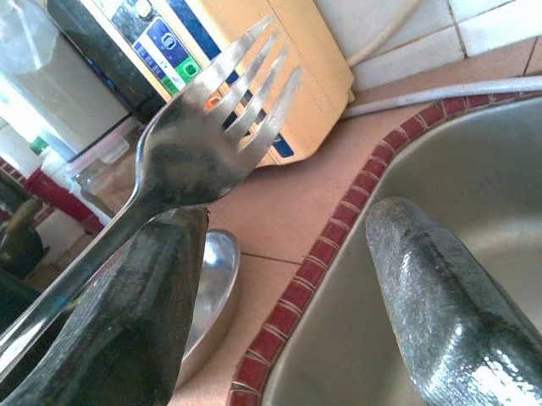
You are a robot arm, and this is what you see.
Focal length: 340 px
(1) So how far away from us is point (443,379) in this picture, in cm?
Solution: 6.2 cm
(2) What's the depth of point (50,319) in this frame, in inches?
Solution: 2.9 in
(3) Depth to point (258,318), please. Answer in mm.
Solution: 243 mm
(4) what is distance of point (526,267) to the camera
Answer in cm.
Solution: 29.8 cm
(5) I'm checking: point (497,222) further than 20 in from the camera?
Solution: no
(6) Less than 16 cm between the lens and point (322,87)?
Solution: no
